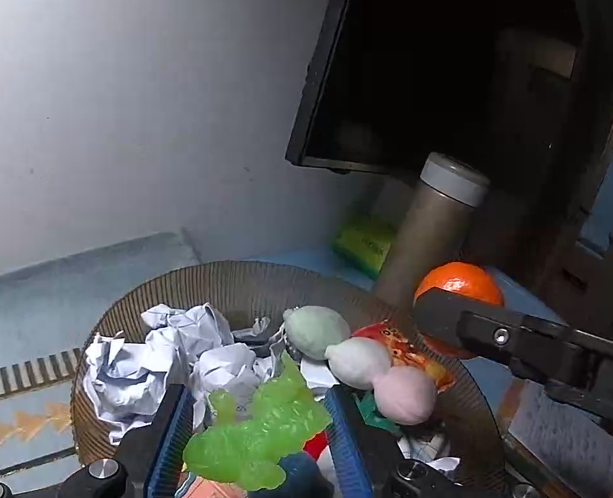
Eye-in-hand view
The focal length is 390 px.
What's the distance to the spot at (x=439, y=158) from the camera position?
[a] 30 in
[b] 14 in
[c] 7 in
b
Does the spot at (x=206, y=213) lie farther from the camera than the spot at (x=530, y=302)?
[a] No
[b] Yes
a
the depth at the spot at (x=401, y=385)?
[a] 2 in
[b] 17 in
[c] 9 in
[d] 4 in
c
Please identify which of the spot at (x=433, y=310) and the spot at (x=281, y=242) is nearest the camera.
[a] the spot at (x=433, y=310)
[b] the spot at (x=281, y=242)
a
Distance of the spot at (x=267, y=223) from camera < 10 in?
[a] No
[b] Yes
a
